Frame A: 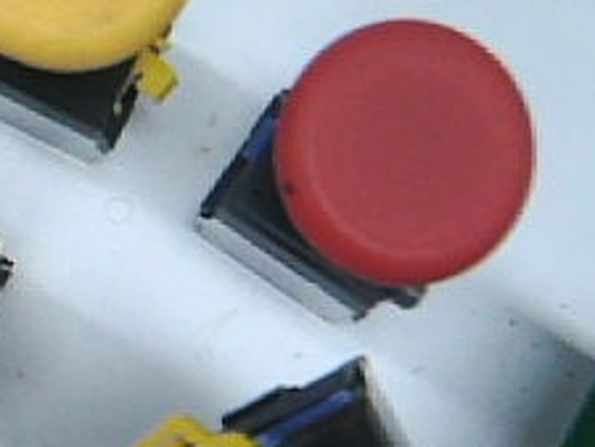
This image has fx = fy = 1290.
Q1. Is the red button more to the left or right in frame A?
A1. Right

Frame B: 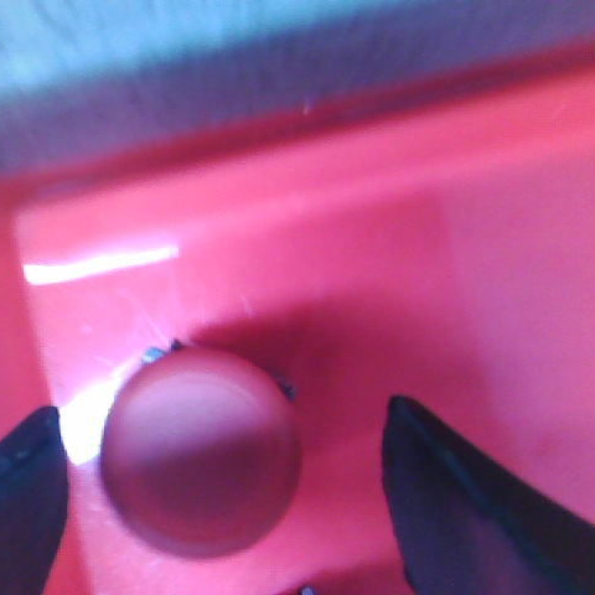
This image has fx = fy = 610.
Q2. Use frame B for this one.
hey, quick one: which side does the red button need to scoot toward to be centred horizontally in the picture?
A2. Right

